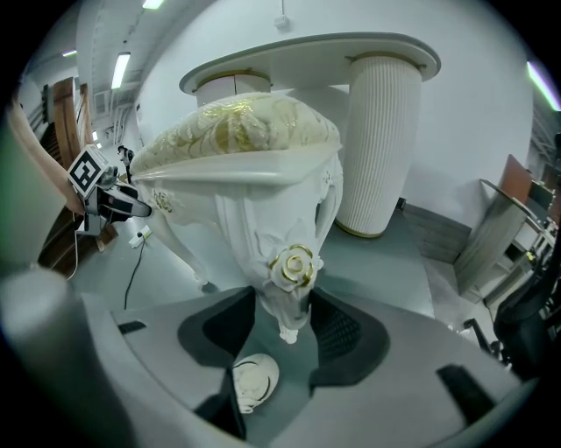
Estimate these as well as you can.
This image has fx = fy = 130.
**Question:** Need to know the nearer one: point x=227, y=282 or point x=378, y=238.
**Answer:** Point x=227, y=282

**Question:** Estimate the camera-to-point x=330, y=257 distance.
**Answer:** Around 0.501 metres

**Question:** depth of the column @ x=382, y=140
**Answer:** Around 0.329 metres

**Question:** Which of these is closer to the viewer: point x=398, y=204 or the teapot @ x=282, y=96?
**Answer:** I can't see the teapot here.

